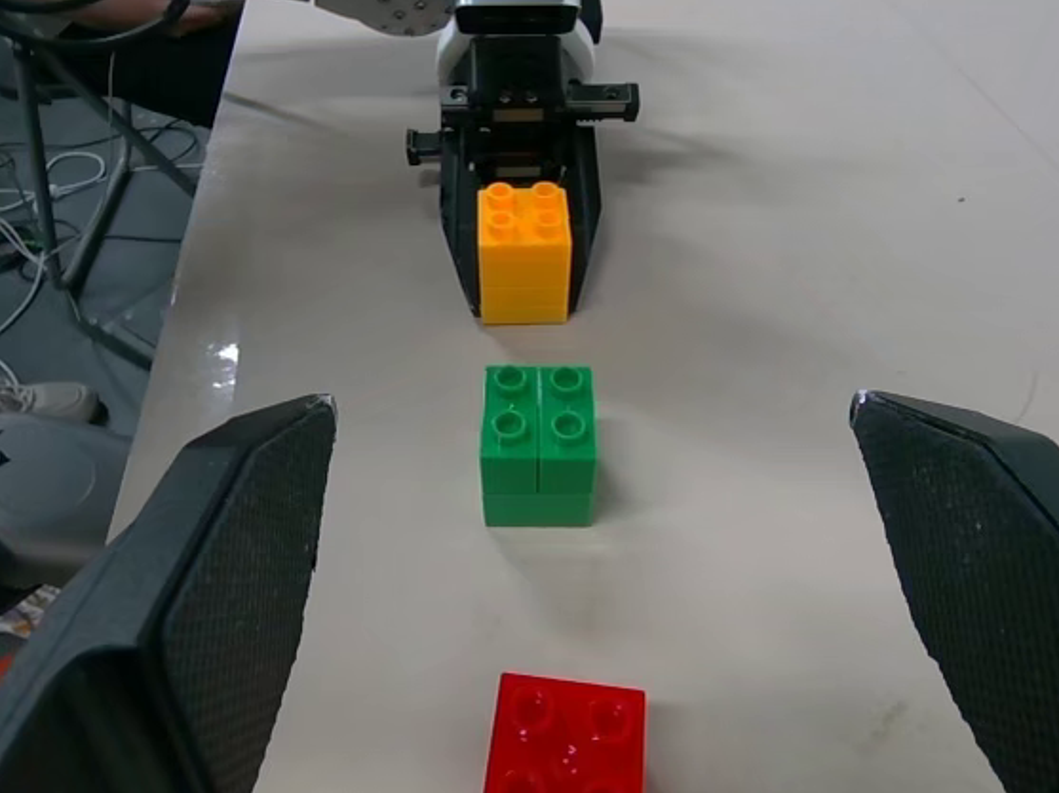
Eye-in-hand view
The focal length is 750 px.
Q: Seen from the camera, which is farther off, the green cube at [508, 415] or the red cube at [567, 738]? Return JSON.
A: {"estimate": "green cube"}
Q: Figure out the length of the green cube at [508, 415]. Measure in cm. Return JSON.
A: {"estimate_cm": 3.7}
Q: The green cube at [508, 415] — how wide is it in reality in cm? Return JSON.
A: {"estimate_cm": 1.5}
